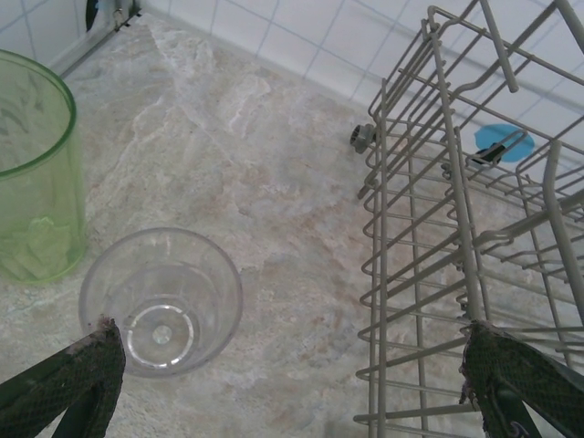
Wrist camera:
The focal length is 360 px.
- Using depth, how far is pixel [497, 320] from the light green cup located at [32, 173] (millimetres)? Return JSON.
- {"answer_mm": 422}
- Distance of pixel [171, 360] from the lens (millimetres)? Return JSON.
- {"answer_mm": 255}
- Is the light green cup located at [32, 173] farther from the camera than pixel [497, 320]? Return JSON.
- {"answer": false}
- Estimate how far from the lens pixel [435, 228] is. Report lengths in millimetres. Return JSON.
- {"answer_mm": 418}
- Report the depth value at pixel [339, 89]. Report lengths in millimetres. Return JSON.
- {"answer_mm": 521}
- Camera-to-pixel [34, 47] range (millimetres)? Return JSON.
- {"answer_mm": 375}
